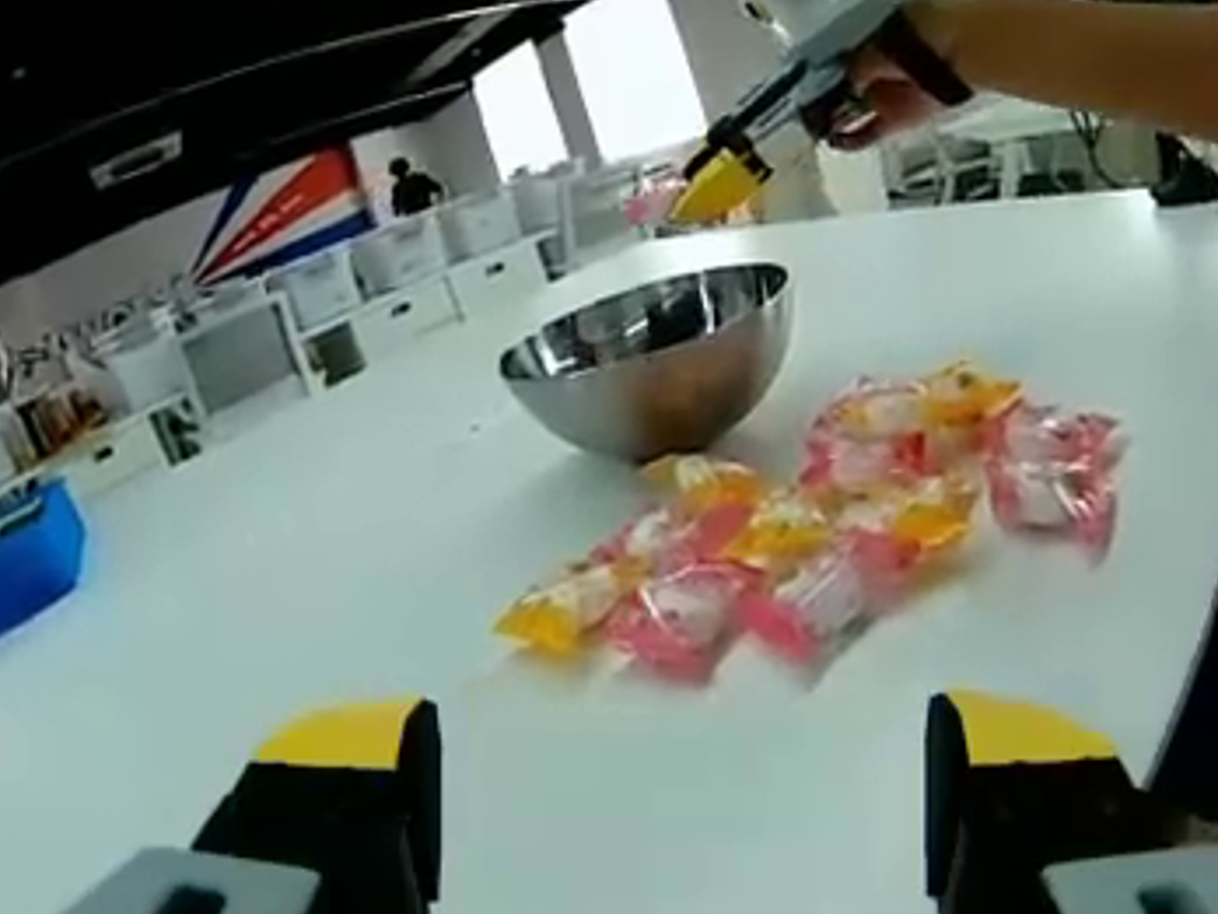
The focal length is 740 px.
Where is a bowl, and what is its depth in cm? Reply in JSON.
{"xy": [645, 372], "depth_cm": 39.2}
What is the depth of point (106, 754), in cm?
28.0
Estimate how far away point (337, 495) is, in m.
0.60
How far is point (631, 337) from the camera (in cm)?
53.5
